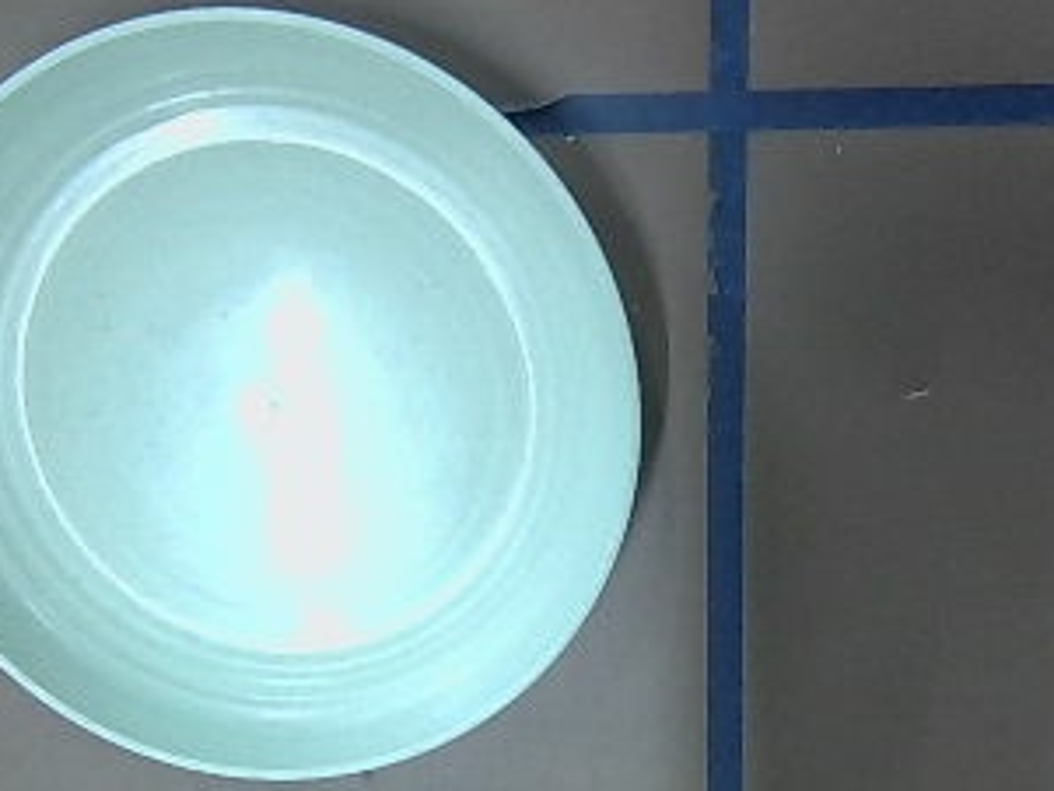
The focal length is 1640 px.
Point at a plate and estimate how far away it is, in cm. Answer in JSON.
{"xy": [253, 376], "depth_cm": 43.2}
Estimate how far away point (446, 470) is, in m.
0.438
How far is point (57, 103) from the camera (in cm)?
39.8
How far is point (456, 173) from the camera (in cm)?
40.7
